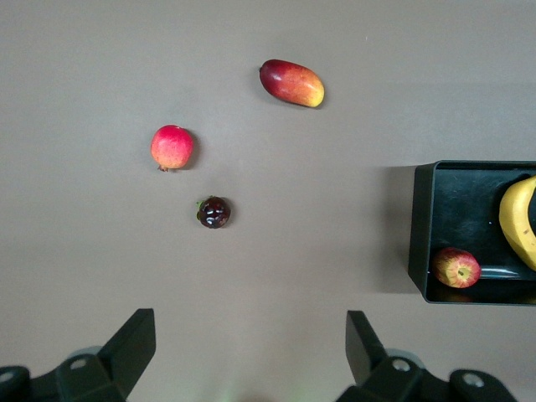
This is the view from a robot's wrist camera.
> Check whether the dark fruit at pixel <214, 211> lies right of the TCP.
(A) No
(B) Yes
A
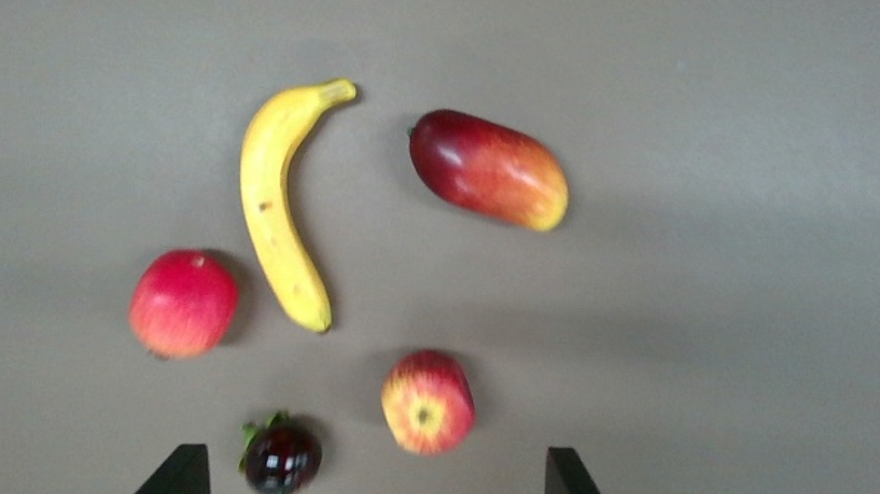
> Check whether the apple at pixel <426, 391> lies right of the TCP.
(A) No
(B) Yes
B
